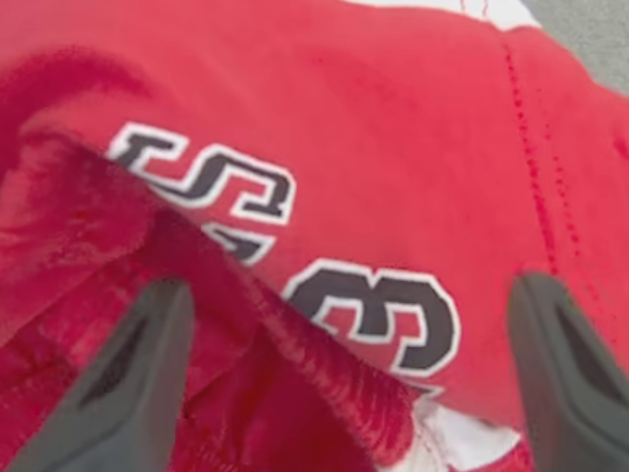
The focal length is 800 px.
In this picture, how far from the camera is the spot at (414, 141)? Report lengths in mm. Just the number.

120

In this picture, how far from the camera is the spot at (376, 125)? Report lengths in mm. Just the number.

117

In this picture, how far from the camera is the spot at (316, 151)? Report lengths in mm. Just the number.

111

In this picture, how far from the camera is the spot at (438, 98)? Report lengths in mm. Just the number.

125

